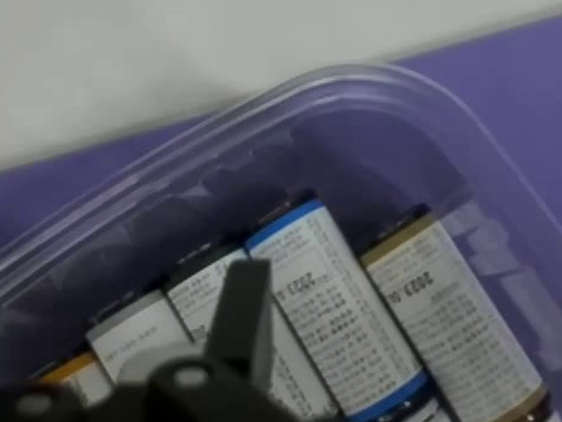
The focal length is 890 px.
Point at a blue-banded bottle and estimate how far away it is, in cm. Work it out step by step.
Position in the image: (336, 308)
Endpoints: (315, 367), (394, 319)
Apparent span = √((394 - 315)² + (367 - 319)²) = 92 px
Real span ≈ 2.4 cm
Distance = focal length × real span / apparent span = 890 × 2.4 / 92 = 23.2 cm
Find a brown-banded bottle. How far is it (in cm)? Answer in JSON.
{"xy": [458, 327], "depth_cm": 22.6}
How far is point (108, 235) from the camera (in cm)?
25.3
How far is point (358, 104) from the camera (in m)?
0.252
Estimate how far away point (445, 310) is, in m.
0.226
